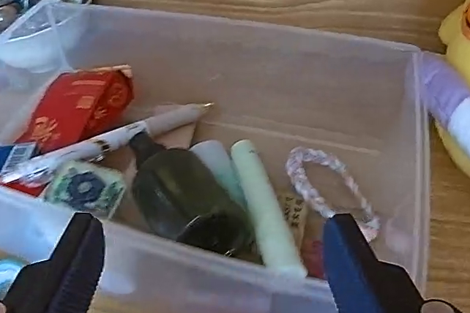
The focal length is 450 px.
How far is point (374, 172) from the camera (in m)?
0.265
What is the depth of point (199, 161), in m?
0.223
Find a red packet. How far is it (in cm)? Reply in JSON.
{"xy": [81, 104], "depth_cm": 27.9}
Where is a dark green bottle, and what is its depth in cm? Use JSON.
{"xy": [183, 202], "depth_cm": 19.7}
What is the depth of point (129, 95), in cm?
31.0
